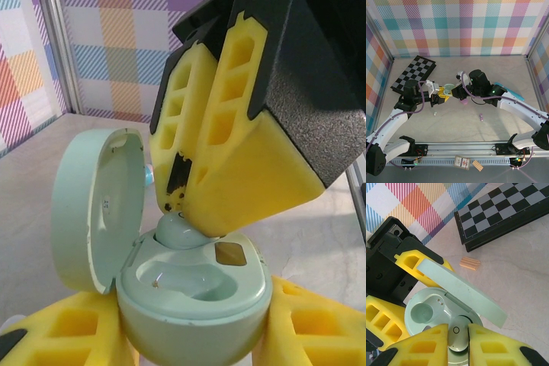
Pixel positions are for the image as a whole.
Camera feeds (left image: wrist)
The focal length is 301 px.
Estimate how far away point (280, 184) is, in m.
0.080
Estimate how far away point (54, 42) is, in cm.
76.1
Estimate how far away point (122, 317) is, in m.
0.076
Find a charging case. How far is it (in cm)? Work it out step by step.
Position in the image: (193, 305)
Opposite edges: (59, 167), (249, 351)
Apparent size = sqrt((249 - 59)^2 + (351 - 167)^2) = 264 px
Actual size ≈ 6.6 cm
Depth = focal length * actual size / apparent size = 301 * 6.6 / 264 = 7.5 cm
